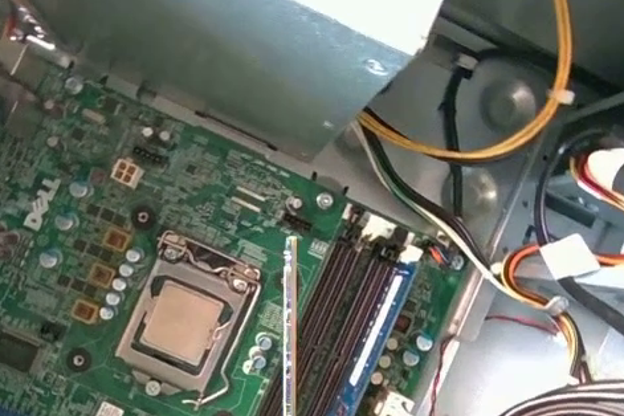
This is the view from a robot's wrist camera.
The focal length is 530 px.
Question: Does the CPU socket need to be pushed right or left to be horizontally centred in the photo? Answer in JSON.
Answer: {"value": "right"}

Question: Is the CPU socket skinnier than 10 centimeters? Answer in JSON.
Answer: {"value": true}

